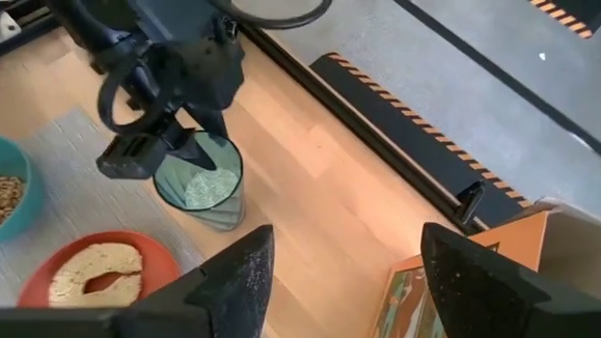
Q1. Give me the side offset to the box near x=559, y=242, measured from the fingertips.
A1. Right 0.153 m.

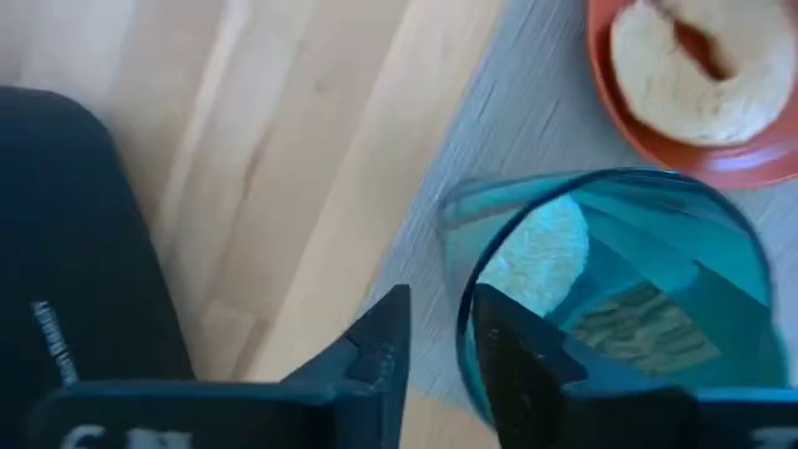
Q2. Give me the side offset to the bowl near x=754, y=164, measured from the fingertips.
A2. Right 0.202 m.

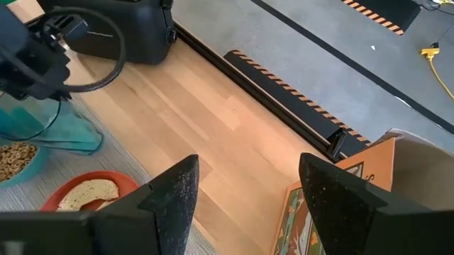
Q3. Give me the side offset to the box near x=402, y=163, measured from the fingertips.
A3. Right 0.174 m.

